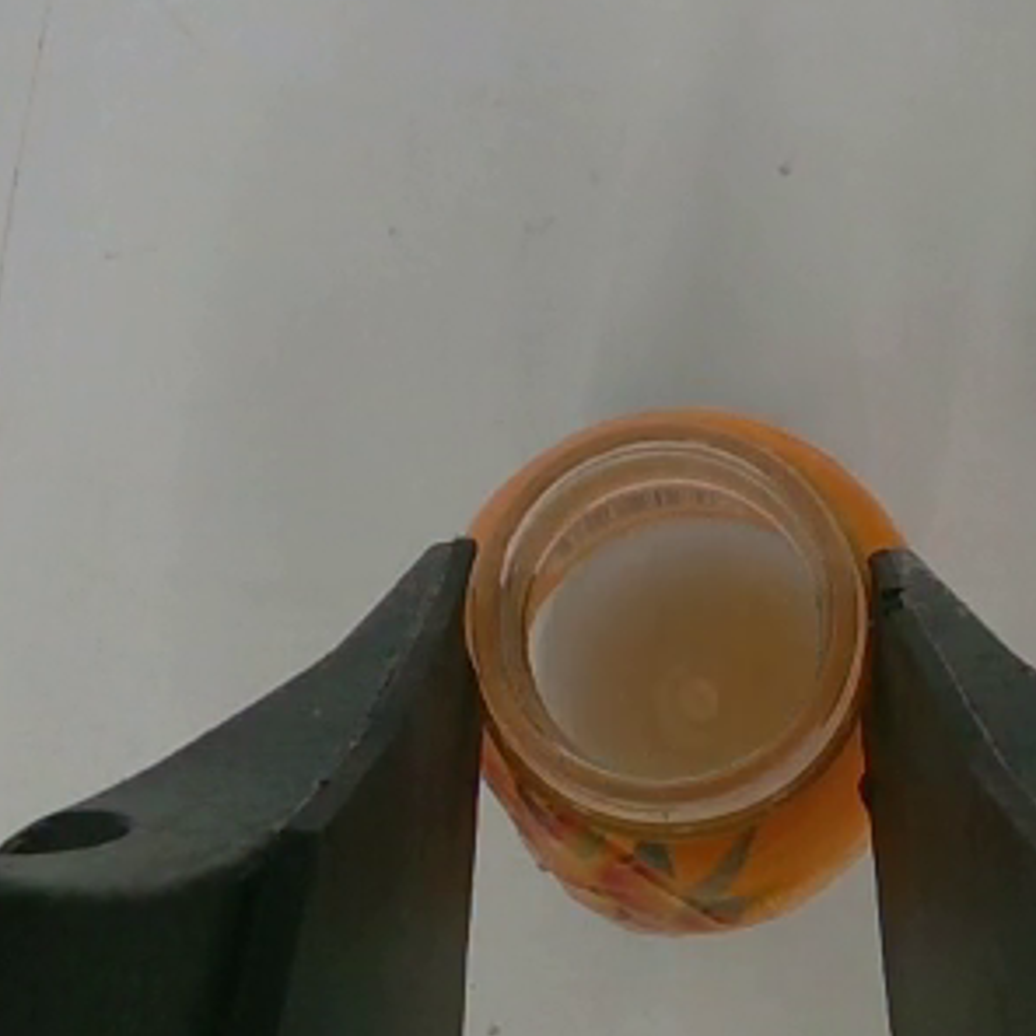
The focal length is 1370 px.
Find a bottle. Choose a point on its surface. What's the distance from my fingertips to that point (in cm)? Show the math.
Where the fingertips would meet: pixel (679, 584), depth: about 14.9 cm
Bottle: pixel (670, 568), depth: about 14.2 cm
Ahead = object depth - fingertip depth = 14.2 - 14.9 = -0.7 cm
Right of the fingertips: about -0.1 cm
Down from the fingertips: about -0.2 cm
Distance = sqrt(ahead^2 + right^2 + down^2) = sqrt((-0.7)^2 + (-0.1)^2 + (-0.2)^2) = 0.7 cm
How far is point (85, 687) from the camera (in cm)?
25.3
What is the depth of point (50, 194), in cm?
27.6
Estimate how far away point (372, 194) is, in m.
0.270
